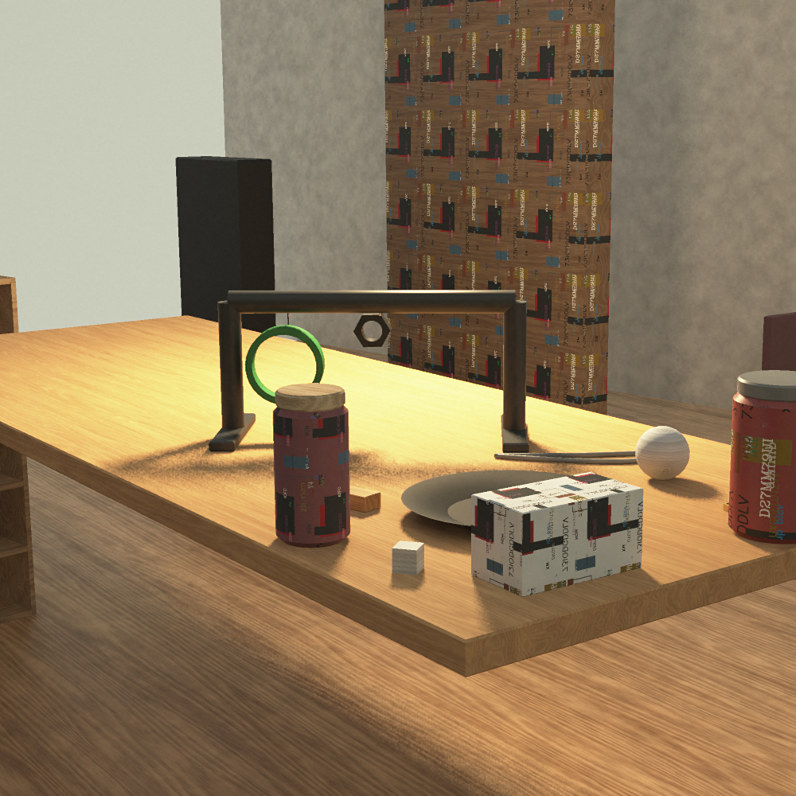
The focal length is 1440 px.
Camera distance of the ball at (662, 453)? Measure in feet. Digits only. 4.9
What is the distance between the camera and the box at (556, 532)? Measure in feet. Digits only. 3.8
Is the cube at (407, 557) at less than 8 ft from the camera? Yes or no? Yes
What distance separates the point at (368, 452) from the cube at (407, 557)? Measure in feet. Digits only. 1.4
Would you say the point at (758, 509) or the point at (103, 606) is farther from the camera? point at (103, 606)
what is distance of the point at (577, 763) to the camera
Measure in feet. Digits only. 7.6
